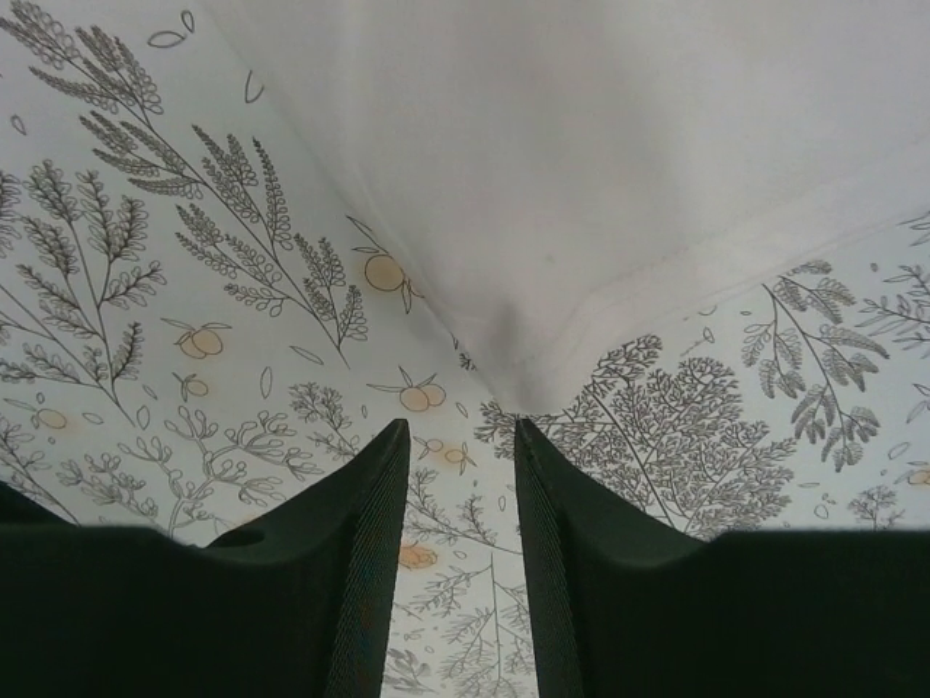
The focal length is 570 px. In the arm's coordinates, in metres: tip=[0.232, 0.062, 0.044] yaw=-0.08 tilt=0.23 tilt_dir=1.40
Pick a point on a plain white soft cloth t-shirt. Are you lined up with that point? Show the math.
Plain white soft cloth t-shirt: pixel (579, 170)
Going straight down, the gripper lands at: (459, 354)
Gap right in the picture ~ 0.030 m
Gap up in the picture ~ 0.057 m
Picture right, in the arm's axes = (cos(yaw), sin(yaw)) = (cos(-0.08), sin(-0.08)) = (0.997, -0.080)
Picture up, in the arm's axes = (-sin(yaw), cos(yaw)) = (0.080, 0.997)
Move = gap right * picture right + gap up * picture up = 0.030 * (0.997, -0.080) + 0.057 * (0.080, 0.997) = (0.034, 0.054) m
Goal = tip + move = (0.232, 0.062) + (0.034, 0.054) = (0.266, 0.116) m
Distance to move = sqrt(0.034**2 + 0.054**2) = 0.064 m
Lined up (within 0.02 m)? 0.064 >= 0.02, so no
